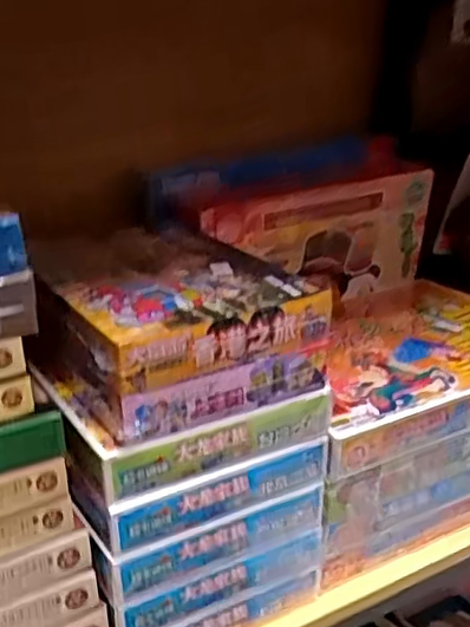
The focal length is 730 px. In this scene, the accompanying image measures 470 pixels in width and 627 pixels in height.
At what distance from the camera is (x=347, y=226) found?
27.01 inches

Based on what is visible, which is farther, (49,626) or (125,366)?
(49,626)

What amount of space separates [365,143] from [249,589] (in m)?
0.459

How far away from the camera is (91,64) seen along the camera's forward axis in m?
0.638

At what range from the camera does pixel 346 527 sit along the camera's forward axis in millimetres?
518

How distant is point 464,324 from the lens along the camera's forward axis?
65.5cm

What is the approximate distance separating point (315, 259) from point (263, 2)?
0.847ft

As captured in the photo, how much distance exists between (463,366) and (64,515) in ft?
1.109

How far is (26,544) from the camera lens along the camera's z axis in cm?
39.2

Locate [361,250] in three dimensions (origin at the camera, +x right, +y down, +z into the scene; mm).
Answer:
(118, -57, 708)

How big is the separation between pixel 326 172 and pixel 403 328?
0.181 metres

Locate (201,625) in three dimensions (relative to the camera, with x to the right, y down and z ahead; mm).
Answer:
(-22, 209, 468)

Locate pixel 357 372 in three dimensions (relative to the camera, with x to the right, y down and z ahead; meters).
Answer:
(0.093, 0.047, 0.570)

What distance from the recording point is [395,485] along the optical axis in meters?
0.531

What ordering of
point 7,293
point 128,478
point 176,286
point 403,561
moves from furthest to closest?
point 403,561
point 176,286
point 128,478
point 7,293

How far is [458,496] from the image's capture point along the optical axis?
0.586 m

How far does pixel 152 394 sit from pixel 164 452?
39 millimetres

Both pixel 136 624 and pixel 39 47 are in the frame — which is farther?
pixel 39 47

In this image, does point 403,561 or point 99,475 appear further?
point 403,561

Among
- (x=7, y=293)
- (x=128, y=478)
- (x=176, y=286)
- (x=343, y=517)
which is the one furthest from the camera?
(x=343, y=517)

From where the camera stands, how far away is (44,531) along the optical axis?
39.7 cm

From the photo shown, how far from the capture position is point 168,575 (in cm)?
43.5
